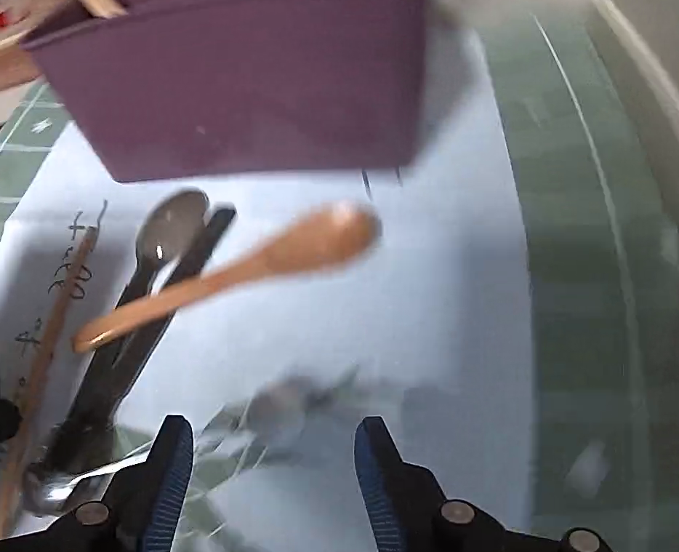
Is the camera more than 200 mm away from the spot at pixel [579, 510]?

No.

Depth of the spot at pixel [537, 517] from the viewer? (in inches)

Somewhere near 5.3 in.

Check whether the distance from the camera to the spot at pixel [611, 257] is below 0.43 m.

Yes.

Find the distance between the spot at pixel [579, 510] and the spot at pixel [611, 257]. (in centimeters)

Roughly 10.9 cm.

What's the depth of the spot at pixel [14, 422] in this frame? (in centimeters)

Its depth is about 14.4 cm.

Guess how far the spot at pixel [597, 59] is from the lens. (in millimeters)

Somewhere near 232 mm.

